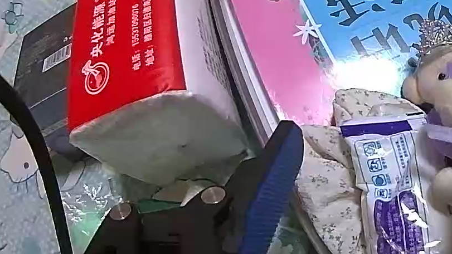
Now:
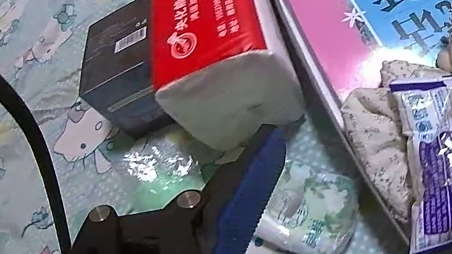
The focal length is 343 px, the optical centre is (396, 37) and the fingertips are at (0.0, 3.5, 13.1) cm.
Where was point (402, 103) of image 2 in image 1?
[355, 150]
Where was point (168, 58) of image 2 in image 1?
[81, 92]
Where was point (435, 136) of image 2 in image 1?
[393, 195]
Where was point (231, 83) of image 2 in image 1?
[148, 125]
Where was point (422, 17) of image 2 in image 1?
[387, 33]
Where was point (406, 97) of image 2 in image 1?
[361, 144]
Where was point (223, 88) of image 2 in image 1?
[140, 130]
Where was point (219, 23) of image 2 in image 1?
[134, 52]
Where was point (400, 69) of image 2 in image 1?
[356, 104]
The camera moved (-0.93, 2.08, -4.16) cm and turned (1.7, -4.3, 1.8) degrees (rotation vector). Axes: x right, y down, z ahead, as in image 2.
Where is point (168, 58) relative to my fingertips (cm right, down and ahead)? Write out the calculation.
Same point in image 1: (81, 92)
Lens distortion: too large to triangulate
Estimated depth ≈ 15.2 cm
Right of the camera ≈ -12.0 cm
Down from the camera ≈ 1.1 cm
Offset = (right, down, depth) - fingertips = (-12.0, 1.1, 15.2) - (0.0, 3.5, 13.1) = (-12.0, -2.4, 2.1) cm
Between the fingers? no
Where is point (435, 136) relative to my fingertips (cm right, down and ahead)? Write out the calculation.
Same point in image 1: (393, 195)
Lens distortion: too large to triangulate
Estimated depth ≈ 18.1 cm
Right of the camera ≈ 2.1 cm
Down from the camera ≈ 5.4 cm
Offset = (right, down, depth) - fingertips = (2.1, 5.4, 18.1) - (0.0, 3.5, 13.1) = (2.1, 1.9, 5.0) cm
Between the fingers? no
